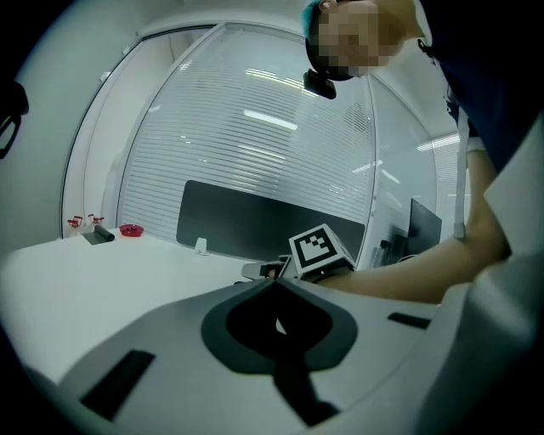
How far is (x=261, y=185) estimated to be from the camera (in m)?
0.487

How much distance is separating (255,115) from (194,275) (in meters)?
0.632

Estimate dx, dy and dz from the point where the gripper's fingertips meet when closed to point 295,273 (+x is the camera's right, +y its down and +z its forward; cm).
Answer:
(2.2, 2.2, 5.1)

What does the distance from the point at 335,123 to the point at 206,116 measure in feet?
2.031

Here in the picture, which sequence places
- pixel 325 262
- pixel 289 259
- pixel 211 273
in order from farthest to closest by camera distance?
pixel 211 273
pixel 289 259
pixel 325 262

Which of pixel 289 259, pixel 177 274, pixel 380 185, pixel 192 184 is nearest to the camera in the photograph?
pixel 289 259

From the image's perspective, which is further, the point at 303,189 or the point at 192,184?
the point at 303,189

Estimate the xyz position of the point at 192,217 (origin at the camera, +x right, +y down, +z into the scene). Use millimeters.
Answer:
(-286, 1, 412)

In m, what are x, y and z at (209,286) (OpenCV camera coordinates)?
(-0.149, 0.165, 0.261)

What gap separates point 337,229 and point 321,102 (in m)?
0.666

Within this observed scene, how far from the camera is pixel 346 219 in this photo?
525 millimetres

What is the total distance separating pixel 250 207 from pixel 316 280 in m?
0.345

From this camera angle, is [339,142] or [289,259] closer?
[289,259]

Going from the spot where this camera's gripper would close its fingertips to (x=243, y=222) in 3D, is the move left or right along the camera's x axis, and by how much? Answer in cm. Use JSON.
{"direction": "left", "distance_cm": 11.3}

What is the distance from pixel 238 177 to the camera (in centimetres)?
46.8

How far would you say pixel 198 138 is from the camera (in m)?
0.424

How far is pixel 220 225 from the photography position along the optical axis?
0.433 meters

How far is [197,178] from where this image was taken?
1.431 ft

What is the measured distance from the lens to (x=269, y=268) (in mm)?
205

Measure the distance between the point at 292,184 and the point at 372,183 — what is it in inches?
19.08

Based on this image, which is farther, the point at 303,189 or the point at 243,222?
the point at 303,189

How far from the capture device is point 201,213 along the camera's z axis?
0.417 metres

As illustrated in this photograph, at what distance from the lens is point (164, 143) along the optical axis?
39.3cm

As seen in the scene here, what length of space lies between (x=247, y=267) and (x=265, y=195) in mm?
316

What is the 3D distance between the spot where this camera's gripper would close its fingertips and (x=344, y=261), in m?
0.091

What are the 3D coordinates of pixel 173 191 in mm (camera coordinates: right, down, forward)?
(-384, -98, 419)

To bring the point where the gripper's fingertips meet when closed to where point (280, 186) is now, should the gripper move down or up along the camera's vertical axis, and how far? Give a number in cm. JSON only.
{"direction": "up", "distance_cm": 17.5}
